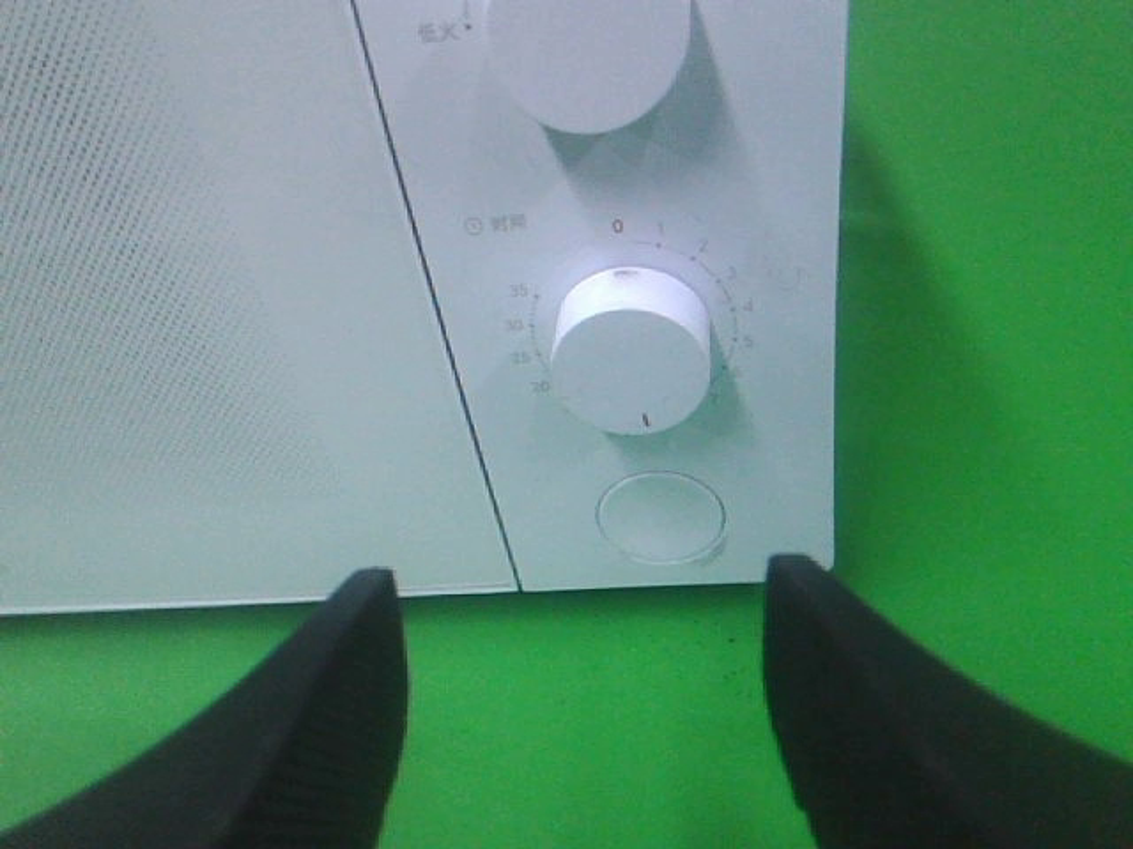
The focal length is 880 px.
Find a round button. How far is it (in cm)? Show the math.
Location: (662, 517)
Edges: (597, 519), (724, 519)
Size in pixels = 724 − 597 = 127 px
True size ≈ 3.5 cm
Depth = focal length × true size ÷ size in pixels = 880 × 3.5 ÷ 127 = 24.3 cm
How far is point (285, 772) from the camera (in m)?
0.10
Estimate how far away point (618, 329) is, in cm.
19.2
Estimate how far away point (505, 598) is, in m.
0.28
